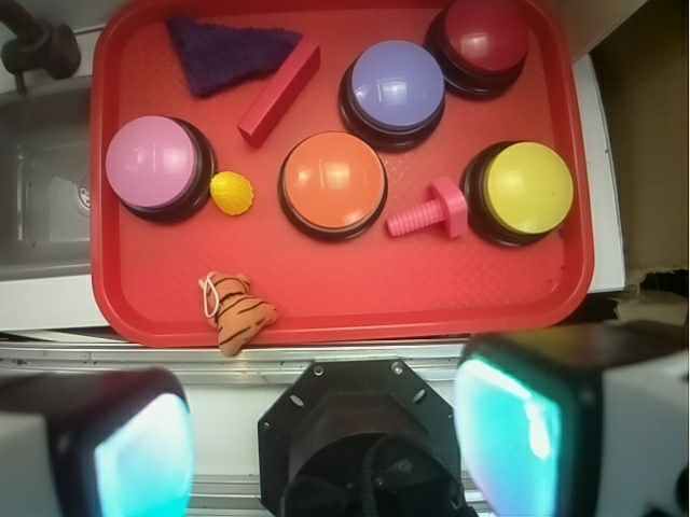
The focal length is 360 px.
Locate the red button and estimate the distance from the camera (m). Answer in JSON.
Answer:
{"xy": [485, 38], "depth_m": 0.263}

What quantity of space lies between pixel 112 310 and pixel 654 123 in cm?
47.8

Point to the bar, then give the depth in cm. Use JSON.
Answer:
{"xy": [279, 93], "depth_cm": 26.4}

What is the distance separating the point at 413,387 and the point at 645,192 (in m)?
0.27

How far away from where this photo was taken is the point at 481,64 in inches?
10.53

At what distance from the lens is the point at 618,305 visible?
0.999 feet

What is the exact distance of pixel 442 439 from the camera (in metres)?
0.26

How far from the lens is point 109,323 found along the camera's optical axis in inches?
10.97

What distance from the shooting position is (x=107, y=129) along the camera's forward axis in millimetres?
285

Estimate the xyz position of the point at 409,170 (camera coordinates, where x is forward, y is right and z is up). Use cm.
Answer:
(29.5, 6.8, 7.8)

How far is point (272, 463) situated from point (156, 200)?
21.5 cm

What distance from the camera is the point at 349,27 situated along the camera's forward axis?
0.29 m

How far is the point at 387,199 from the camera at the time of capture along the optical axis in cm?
29.4

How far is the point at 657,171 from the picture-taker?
275 millimetres

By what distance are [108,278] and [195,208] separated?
92 mm

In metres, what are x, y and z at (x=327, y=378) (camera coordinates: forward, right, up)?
(0.269, 0.000, -0.087)
